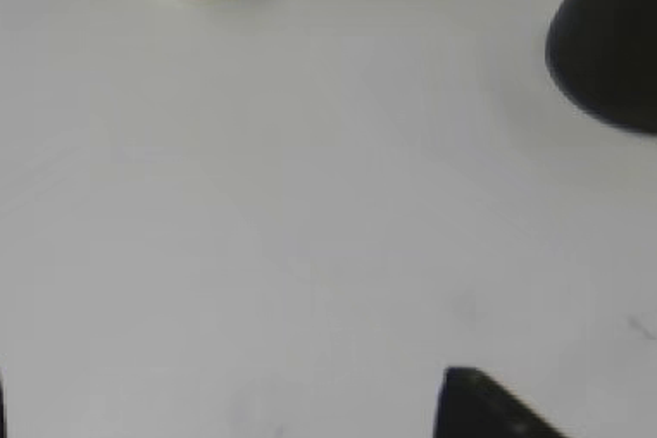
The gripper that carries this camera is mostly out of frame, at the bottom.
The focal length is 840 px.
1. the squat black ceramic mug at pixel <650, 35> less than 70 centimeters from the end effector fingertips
yes
